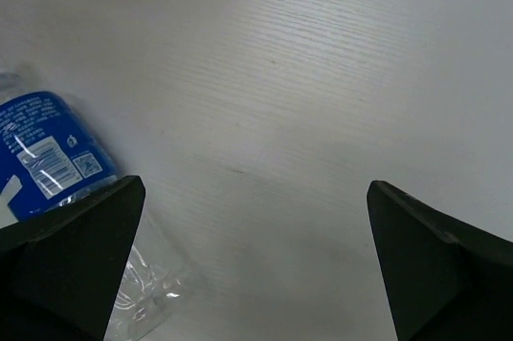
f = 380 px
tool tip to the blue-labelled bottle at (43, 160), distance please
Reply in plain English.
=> The Euclidean distance from the gripper fingertips to the blue-labelled bottle at (43, 160) is 14.2 cm.
